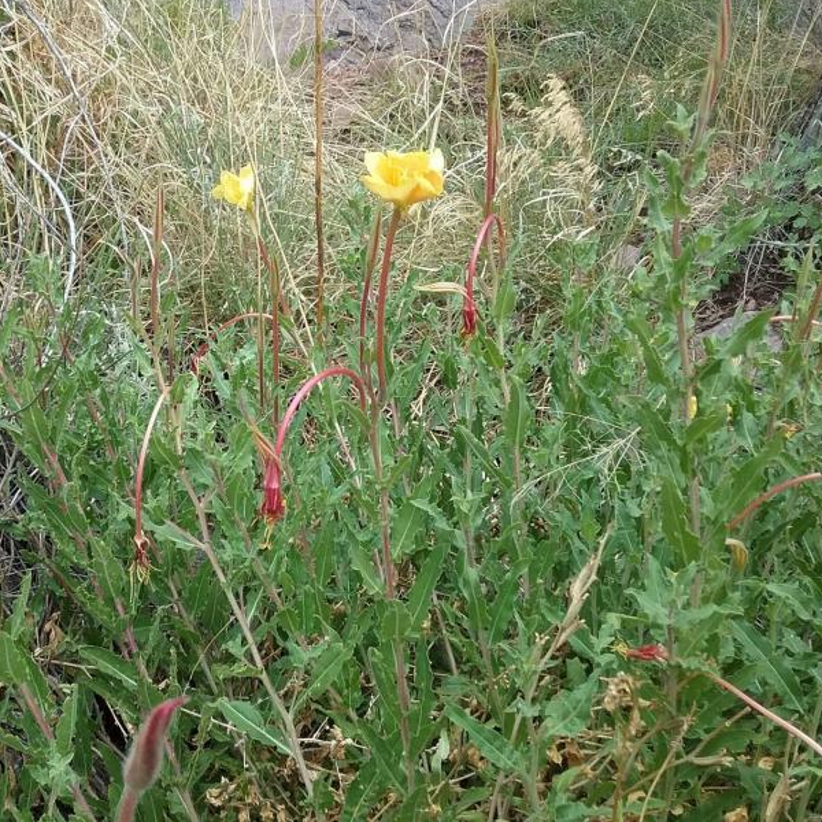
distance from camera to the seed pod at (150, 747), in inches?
I'd estimate 26.3 in.
